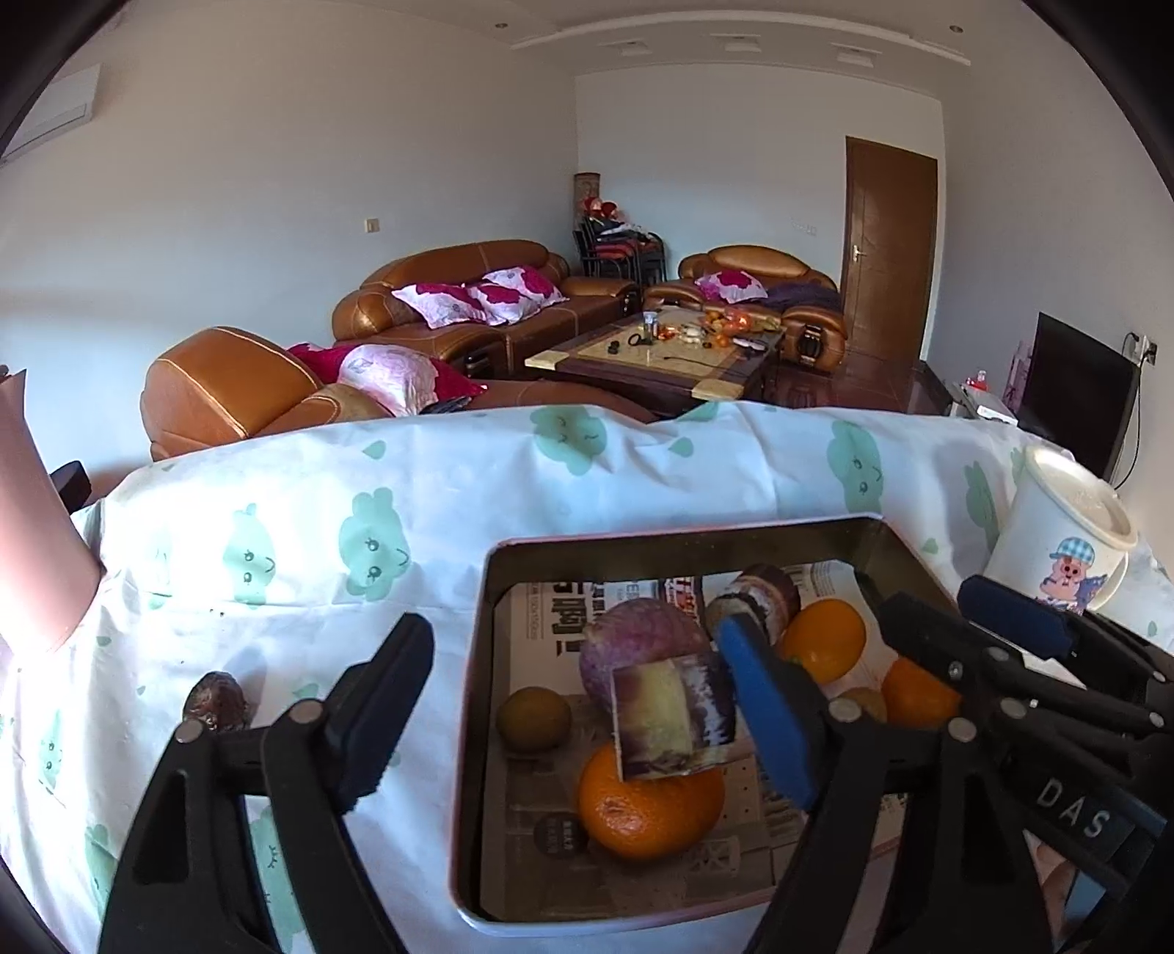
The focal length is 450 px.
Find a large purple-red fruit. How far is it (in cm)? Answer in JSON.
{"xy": [637, 630], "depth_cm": 14.4}
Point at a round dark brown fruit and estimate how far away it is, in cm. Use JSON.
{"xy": [536, 717], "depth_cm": 14.8}
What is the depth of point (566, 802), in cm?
13.6
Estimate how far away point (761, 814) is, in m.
0.123
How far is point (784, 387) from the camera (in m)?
2.723
